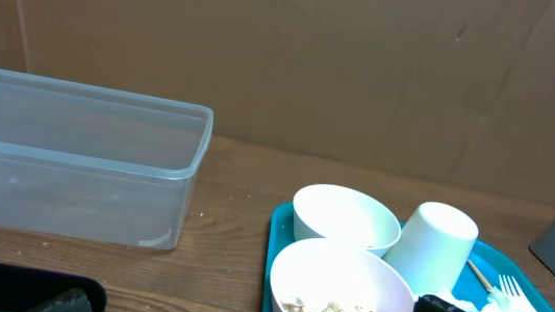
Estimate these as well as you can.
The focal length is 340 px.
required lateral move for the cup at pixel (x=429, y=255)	right
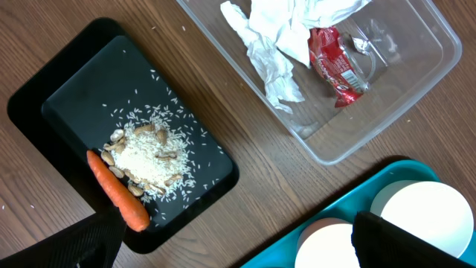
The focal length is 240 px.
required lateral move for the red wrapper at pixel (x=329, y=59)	right
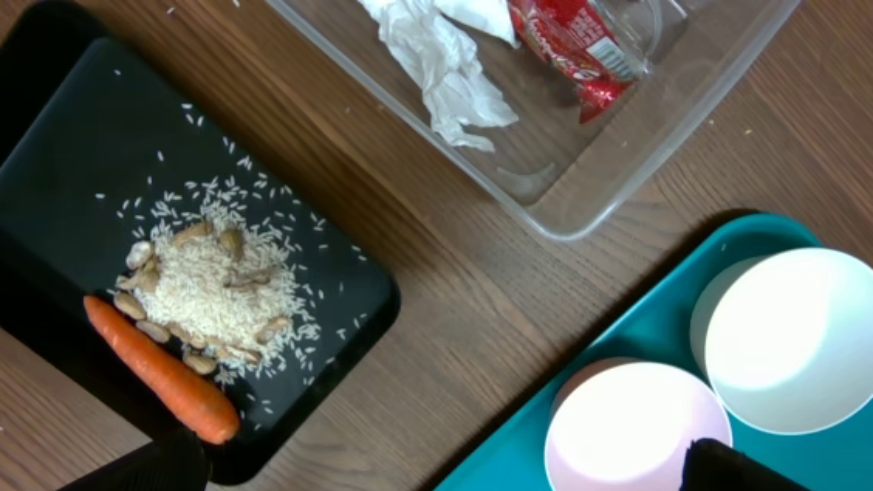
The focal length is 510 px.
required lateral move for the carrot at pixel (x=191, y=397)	left
